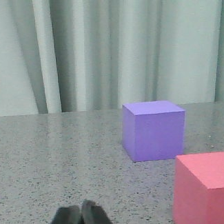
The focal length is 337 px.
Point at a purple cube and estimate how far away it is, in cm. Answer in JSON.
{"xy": [154, 130], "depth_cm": 39.9}
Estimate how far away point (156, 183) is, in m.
0.355
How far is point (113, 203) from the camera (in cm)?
32.1
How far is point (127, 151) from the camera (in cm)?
44.1
